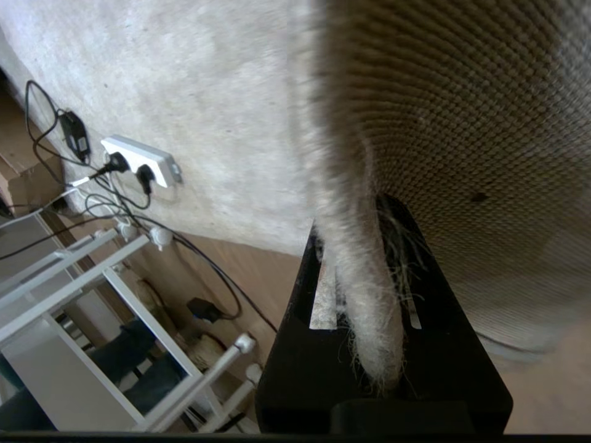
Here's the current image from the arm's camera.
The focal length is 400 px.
1. Depth of pixel [272, 191] from the viewer in cm?
Roughly 57.7 cm.
2. Is pixel [590, 365] nearer the camera than pixel [114, 149], or is it the reverse?
Pixel [590, 365].
3. please estimate depth for pixel [53, 397]
Report lengths in cm.
Roughly 115.7 cm.
4. What's the length of the vector from pixel [53, 397] to pixel [203, 118] in cm?
Roughly 102.0 cm.
